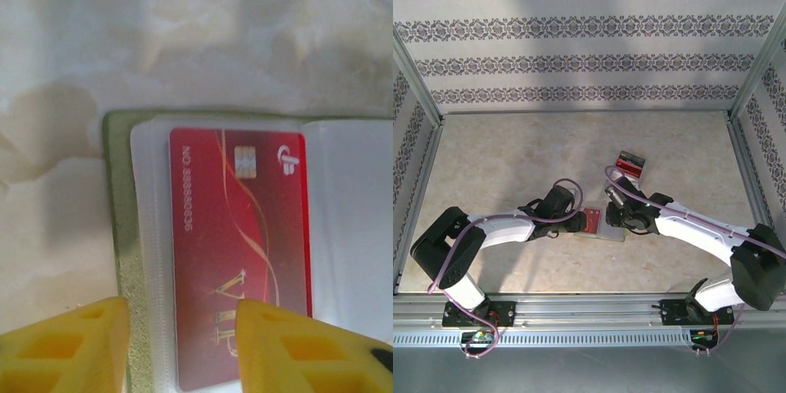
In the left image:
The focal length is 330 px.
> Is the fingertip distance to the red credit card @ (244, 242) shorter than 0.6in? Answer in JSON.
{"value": false}
